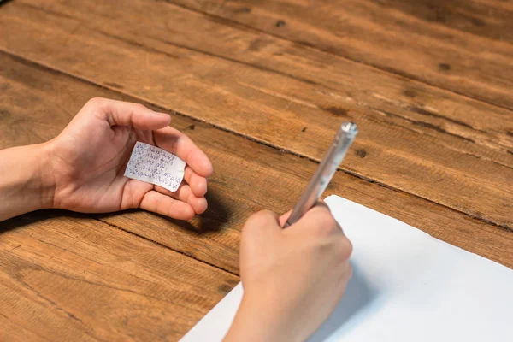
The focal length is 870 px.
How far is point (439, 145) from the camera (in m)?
0.845
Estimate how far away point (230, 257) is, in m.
0.737
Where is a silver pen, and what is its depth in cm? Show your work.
Position in the image: (324, 172)
Endpoints: (285, 227), (353, 123)
Apparent span = sqrt((353 - 285)**2 + (227 - 123)**2) = 124 px
Actual span ~ 9.0 cm
Depth = focal length * actual span / apparent span = 870 * 9.0 / 124 = 63.1 cm
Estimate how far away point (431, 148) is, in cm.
84.1
